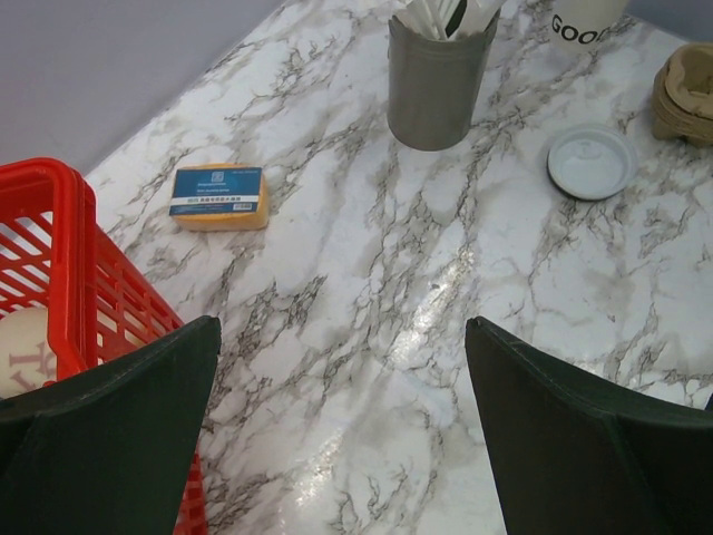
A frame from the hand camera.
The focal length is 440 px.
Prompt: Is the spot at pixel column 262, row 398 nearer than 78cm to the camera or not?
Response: yes

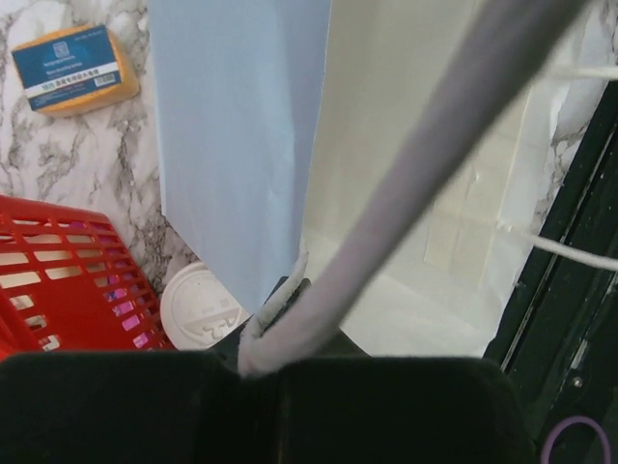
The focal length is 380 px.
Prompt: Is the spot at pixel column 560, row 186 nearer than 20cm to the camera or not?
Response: no

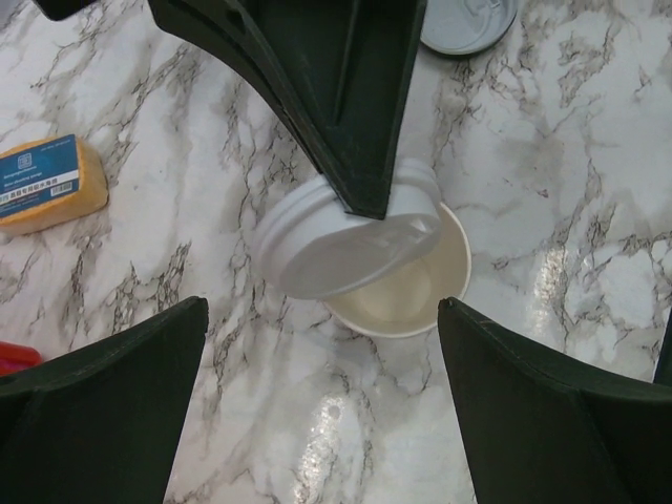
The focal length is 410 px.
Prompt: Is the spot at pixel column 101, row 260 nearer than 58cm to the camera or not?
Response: yes

